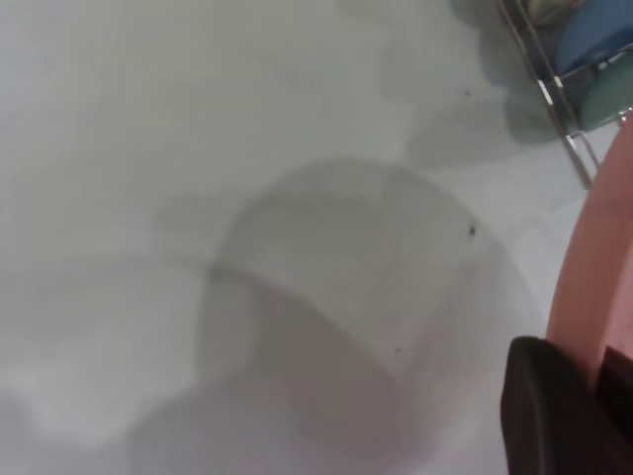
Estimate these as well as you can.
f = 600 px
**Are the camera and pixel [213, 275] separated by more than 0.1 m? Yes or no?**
Yes

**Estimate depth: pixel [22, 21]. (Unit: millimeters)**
189 mm

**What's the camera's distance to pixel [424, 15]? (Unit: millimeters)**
315 mm

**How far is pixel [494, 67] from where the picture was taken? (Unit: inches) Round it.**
13 in

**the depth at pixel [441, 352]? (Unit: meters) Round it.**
0.26 m

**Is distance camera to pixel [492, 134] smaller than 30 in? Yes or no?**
Yes

